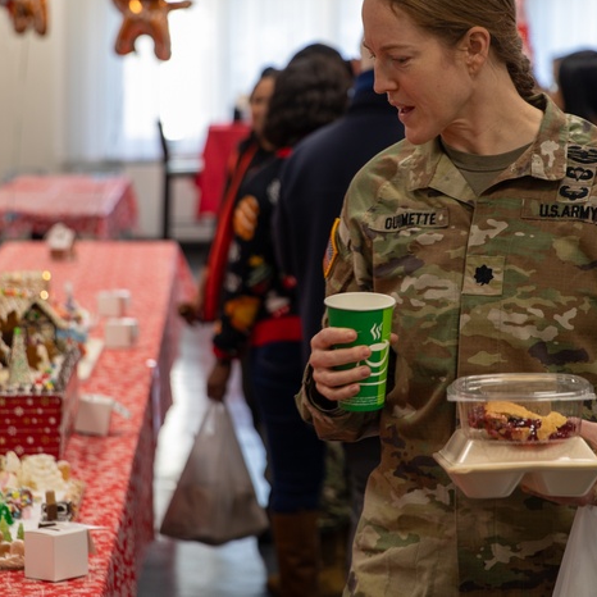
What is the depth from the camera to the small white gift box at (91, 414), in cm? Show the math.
Edge pixels: (93, 394), (93, 435)
True size parallel to the image plane ~ 8.3 cm
Size in pixels = 435 - 394 = 41 px
Focal length ~ 1320 px
Distance from the camera = focal length * true size / size in pixels = 1320 * 8.3 / 41 = 267.2 cm
